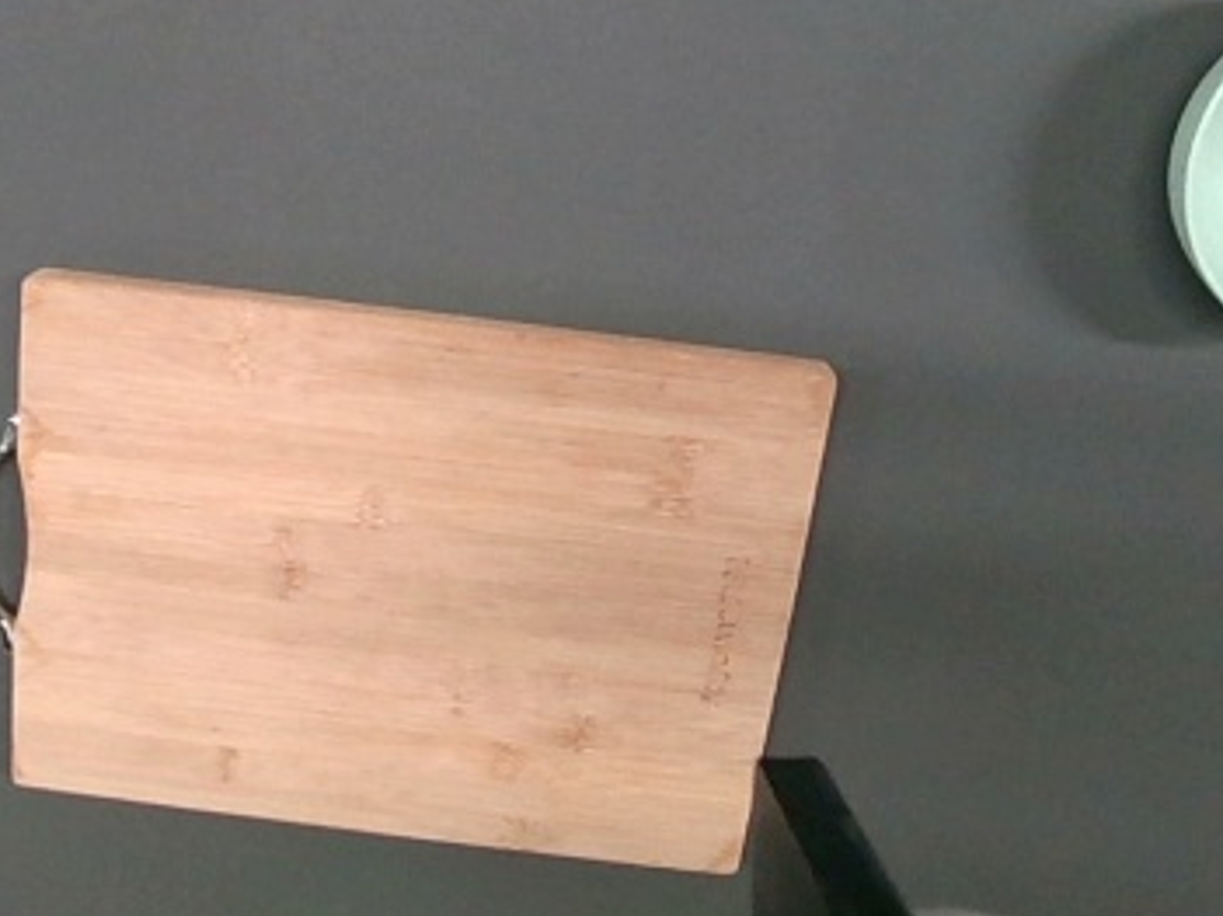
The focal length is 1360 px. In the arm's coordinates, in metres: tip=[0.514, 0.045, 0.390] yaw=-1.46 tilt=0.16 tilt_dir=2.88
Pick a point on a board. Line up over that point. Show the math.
Board: pixel (381, 569)
Spot straight below the gripper: (479, 265)
Offset right in the picture ≈ -0.042 m
Offset up in the picture ≈ -0.128 m
Picture right, in the arm's axes = (cos(yaw), sin(yaw)) = (cos(-1.46), sin(-1.46)) = (0.111, -0.994)
Picture up, in the arm's axes = (-sin(yaw), cos(yaw)) = (0.994, 0.111)
Move = offset right * picture right + offset up * picture up = -0.042 * (0.111, -0.994) + (-0.128) * (0.994, 0.111) = (-0.132, 0.028) m
Goal = tip + move = (0.514, 0.045) + (-0.132, 0.028) = (0.382, 0.073) m
Distance to move = sqrt((-0.132)^2 + 0.028^2) = 0.135 m
Already lined up (within 0.02 m)? 0.135 >= 0.02, so no
